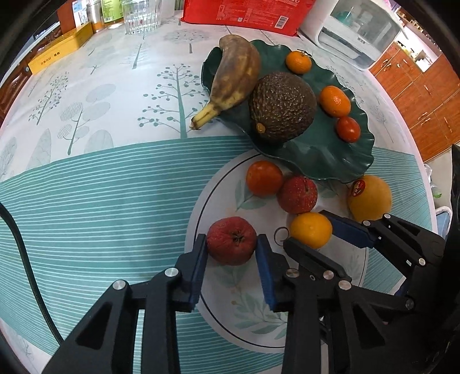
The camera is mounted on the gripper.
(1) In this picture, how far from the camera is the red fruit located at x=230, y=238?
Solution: 10.6 centimetres
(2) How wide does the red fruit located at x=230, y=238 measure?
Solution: 3.2 centimetres
